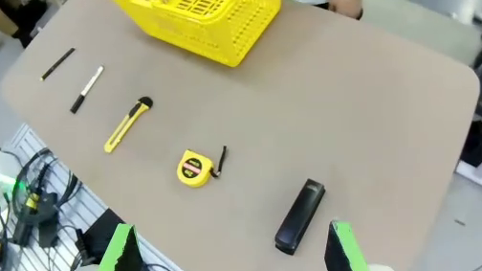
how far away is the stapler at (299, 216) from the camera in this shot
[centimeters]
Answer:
The camera is 49.5 centimeters from the stapler at (299, 216).
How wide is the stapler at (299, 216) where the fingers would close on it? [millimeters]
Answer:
About 37 millimeters across.
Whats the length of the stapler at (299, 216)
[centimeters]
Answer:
Probably 11.6 centimeters.
